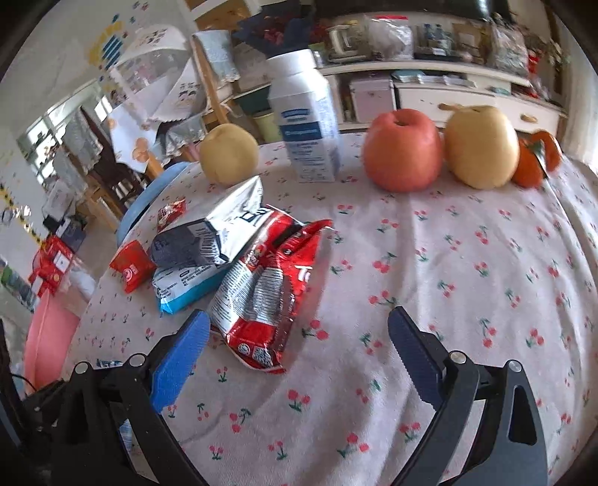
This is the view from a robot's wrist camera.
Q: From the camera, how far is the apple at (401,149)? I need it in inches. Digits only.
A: 6.0
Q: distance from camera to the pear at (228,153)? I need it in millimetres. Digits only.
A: 242
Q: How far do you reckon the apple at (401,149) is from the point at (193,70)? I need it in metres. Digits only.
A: 1.257
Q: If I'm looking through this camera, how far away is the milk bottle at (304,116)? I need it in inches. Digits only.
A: 6.9
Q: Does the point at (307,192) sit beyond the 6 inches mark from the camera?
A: Yes
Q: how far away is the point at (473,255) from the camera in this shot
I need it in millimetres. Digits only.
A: 132
